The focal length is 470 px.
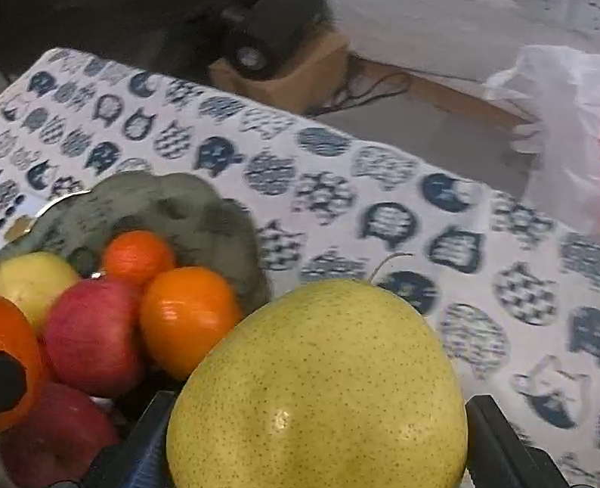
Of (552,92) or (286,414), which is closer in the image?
(286,414)

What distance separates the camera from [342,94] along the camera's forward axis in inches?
36.57

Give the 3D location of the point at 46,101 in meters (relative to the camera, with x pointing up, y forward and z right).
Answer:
(0.171, 0.473, -0.297)

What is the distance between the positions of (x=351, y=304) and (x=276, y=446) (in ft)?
0.115

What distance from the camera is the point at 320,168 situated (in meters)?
0.324

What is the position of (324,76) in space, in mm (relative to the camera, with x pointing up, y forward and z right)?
(335, 892, 46)

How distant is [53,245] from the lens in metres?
0.338

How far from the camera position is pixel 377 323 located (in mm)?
96

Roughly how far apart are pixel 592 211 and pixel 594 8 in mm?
317

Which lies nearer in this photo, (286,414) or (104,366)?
(286,414)

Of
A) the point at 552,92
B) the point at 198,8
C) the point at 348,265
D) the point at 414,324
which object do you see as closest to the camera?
the point at 414,324

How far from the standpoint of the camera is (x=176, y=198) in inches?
13.90

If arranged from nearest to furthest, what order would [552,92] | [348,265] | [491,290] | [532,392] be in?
[532,392] < [491,290] < [348,265] < [552,92]

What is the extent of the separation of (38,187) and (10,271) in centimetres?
16.1

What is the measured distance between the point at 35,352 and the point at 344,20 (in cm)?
92.0

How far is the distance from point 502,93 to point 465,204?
1.376 feet

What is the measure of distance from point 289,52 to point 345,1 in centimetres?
17.1

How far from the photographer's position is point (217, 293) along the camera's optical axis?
0.794ft

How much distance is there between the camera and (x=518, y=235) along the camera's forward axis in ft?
0.864

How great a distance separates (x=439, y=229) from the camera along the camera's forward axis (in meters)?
0.277

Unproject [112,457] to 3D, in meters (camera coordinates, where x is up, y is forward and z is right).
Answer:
(-0.044, 0.085, -0.040)

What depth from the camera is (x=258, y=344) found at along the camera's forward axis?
95 millimetres

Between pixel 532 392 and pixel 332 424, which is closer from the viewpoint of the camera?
pixel 332 424
